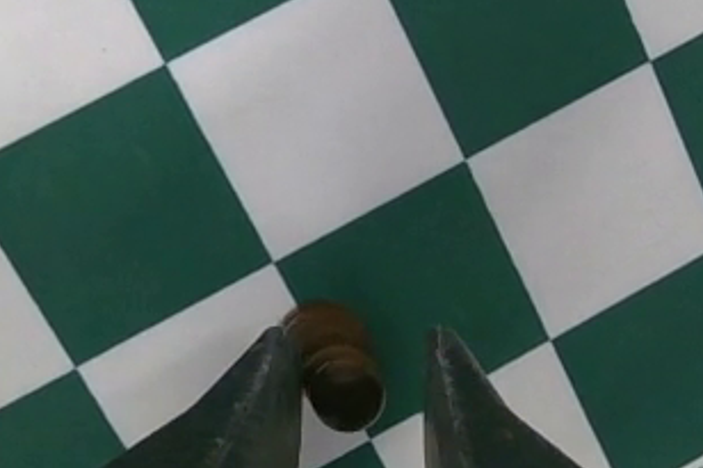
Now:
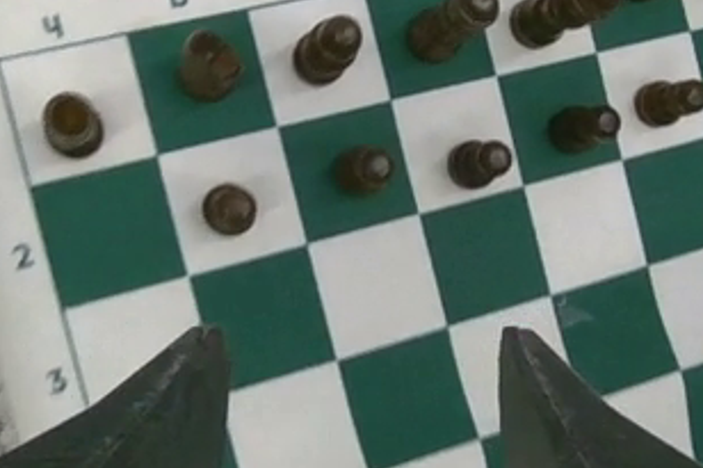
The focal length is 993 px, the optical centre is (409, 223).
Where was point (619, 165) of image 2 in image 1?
out of view
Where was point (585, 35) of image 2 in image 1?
out of view
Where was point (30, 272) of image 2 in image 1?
out of view
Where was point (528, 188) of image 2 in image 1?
out of view
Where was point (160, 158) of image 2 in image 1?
out of view
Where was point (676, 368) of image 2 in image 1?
out of view
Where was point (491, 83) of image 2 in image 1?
out of view
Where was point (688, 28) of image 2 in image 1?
out of view
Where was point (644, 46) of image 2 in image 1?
out of view
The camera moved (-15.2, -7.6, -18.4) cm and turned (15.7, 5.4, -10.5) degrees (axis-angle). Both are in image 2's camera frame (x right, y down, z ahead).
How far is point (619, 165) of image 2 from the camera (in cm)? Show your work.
Match in image 1: out of view, so can't triangulate
Depth by eye ≈ 33.5 cm
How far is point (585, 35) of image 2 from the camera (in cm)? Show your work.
Match in image 1: out of view, so can't triangulate
Depth by eye ≈ 33.3 cm
